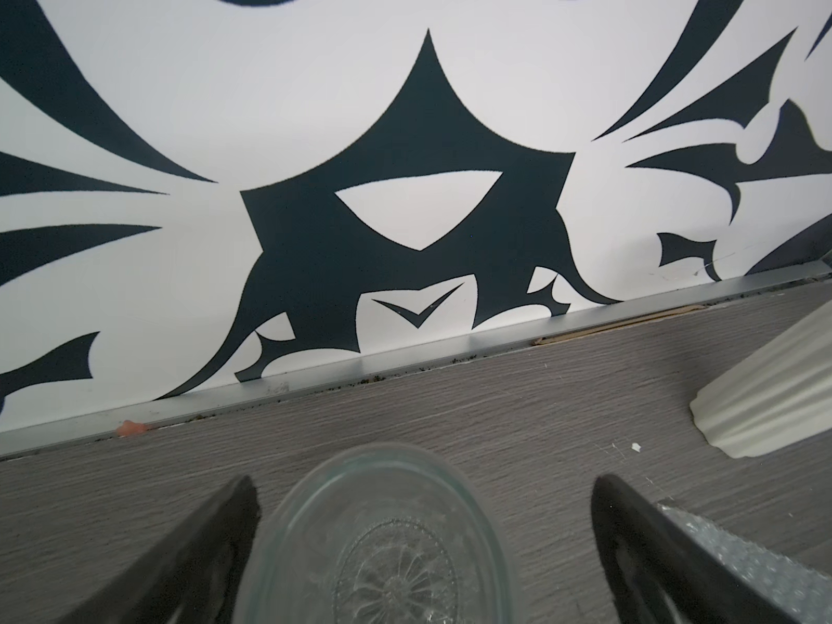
lateral offset of the cream ribbed vase from the gripper fingers (centimetres)?

right 26.1 centimetres

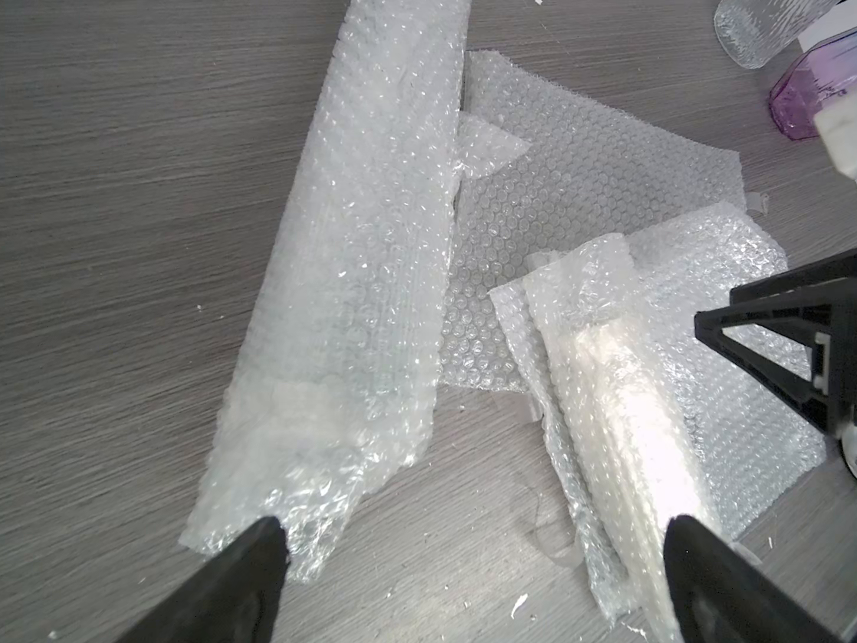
lateral offset of the bubble wrap near x=330, y=396 from the gripper fingers (centimetres)?

left 5.5 centimetres

